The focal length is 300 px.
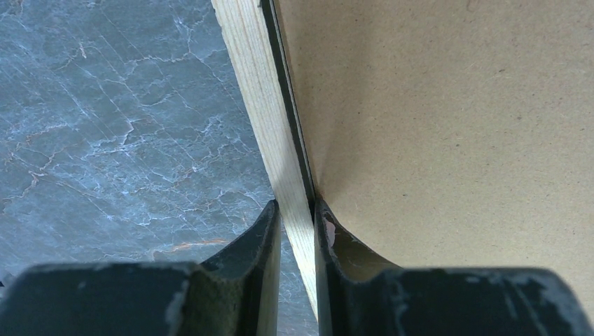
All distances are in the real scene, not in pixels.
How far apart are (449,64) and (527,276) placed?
0.091m

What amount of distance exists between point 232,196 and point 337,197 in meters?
0.061

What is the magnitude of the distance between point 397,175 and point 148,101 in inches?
4.80

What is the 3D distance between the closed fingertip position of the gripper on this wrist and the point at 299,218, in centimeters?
1.2

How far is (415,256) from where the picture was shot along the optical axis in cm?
17.7

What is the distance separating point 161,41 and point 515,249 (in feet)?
0.646

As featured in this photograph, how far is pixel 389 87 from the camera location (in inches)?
4.51

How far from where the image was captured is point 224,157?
0.156 meters

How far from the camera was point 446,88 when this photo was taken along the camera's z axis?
11.1 centimetres

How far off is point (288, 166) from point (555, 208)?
0.124 metres

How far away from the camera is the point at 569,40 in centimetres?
9.5

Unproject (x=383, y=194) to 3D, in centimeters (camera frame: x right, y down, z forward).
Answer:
(4.1, 1.3, 15.1)

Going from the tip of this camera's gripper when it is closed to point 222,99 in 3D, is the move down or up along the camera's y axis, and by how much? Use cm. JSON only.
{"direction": "up", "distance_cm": 4.9}

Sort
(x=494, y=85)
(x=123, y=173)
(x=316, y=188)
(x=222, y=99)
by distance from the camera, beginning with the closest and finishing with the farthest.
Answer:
(x=494, y=85) < (x=222, y=99) < (x=316, y=188) < (x=123, y=173)

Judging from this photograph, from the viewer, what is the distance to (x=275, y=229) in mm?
109

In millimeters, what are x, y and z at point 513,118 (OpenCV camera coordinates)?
(80, -19, 114)

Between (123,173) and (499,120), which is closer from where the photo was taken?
(499,120)

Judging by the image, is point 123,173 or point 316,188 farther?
point 123,173

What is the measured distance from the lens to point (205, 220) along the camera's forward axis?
0.639 ft

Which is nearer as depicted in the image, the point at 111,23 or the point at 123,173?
the point at 111,23

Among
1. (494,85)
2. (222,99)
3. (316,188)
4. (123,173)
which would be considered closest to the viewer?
(494,85)

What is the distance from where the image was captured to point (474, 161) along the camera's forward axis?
0.129 m

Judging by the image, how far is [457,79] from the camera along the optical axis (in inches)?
4.25

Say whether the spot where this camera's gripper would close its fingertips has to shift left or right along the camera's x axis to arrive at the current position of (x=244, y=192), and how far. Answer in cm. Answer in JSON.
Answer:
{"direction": "left", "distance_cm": 3.0}

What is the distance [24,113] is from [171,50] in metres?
0.107

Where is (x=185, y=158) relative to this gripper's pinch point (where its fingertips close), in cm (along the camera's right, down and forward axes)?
(-6.0, -2.4, 1.3)

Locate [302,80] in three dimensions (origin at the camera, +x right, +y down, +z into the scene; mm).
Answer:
(0, -35, 118)
